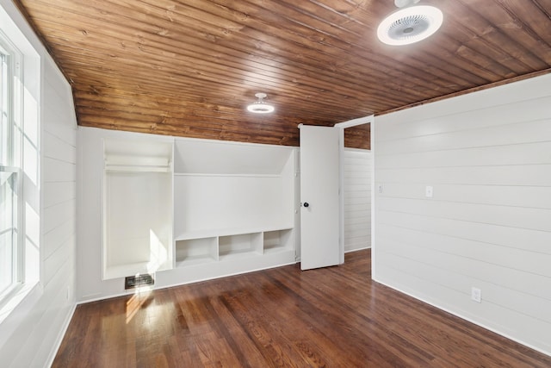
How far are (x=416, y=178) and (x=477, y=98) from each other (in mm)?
974

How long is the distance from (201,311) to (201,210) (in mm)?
1594

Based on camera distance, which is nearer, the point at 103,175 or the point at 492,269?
the point at 492,269

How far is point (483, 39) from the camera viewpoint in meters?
1.64

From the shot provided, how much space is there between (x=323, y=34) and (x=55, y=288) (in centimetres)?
271

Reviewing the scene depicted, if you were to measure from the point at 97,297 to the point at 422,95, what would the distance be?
13.9 ft

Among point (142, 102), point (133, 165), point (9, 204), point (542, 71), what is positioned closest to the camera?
point (9, 204)

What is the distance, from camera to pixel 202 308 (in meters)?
2.75

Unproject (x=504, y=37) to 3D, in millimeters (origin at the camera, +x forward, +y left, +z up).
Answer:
(1625, -1439, 921)

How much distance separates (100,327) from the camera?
2.41 m

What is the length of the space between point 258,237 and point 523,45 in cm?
352

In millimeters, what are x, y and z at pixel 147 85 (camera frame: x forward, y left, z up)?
(2449, 1213, 931)

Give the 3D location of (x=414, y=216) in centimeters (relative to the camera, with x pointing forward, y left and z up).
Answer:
(304, -164, -39)

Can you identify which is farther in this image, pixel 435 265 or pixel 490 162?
pixel 435 265

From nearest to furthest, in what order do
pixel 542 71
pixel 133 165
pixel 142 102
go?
pixel 542 71, pixel 142 102, pixel 133 165

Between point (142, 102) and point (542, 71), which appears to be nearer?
point (542, 71)

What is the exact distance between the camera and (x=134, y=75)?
7.29ft

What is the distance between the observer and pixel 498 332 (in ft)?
7.61

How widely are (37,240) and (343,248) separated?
3932 mm

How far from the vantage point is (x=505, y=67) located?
205 cm

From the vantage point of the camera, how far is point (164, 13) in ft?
4.54

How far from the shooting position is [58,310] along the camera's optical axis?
2.14 m

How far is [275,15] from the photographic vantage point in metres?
1.41
